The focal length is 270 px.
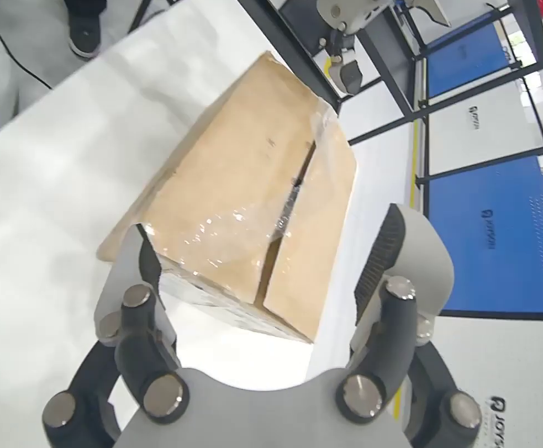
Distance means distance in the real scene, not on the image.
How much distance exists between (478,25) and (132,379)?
3.738ft

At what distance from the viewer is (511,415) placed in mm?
1599

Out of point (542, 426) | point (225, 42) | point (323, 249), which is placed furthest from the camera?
point (542, 426)

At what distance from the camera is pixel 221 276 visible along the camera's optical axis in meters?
0.257

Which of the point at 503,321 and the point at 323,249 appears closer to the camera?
the point at 323,249

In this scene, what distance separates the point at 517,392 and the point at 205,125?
241.3cm

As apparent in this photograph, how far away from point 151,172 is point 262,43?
1.408 ft

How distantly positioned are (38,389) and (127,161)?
283mm

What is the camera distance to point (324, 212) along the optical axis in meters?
0.376

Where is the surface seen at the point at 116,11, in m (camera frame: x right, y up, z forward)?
(-0.607, 0.813, 0.943)

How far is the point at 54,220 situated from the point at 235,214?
0.222 metres

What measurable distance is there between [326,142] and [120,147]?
0.299 metres

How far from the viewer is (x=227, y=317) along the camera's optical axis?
39.6 centimetres

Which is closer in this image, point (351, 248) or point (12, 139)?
point (12, 139)

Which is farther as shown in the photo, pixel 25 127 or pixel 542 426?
pixel 542 426

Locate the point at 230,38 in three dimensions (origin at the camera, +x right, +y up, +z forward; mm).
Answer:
(-91, 390, 534)

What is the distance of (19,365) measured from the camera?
280mm

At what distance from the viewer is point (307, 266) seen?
13.28 inches

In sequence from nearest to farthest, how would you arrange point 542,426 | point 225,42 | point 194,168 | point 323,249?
1. point 194,168
2. point 323,249
3. point 225,42
4. point 542,426

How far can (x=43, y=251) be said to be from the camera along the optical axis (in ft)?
1.002

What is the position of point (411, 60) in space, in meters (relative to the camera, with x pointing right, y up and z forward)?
(0.483, 0.558, 0.855)

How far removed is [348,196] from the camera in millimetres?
422

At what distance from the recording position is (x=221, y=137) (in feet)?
0.920
